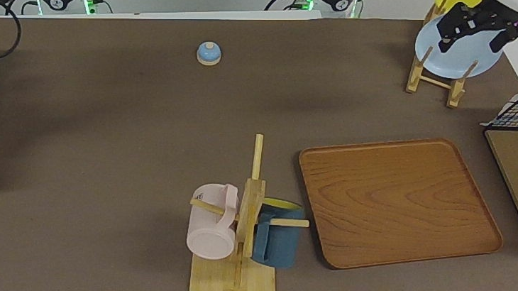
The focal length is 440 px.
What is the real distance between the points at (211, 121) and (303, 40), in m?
0.377
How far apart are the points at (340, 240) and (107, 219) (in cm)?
47.4
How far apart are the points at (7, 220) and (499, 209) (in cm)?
103.2
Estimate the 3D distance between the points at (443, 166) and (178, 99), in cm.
62.6
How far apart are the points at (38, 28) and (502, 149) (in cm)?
119.9
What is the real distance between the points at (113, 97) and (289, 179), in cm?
46.7
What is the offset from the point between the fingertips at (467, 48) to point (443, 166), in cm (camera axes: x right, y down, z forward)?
8.2, 23.7, 21.7
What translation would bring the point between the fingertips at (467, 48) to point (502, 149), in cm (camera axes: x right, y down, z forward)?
22.6, 20.1, 23.3
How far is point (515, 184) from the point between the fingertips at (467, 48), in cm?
39.6
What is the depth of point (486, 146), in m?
1.017
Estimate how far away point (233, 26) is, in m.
1.236
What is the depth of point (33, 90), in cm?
108.7
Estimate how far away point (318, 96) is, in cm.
109.6
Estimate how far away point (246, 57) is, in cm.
116.8
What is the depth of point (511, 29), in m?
0.692
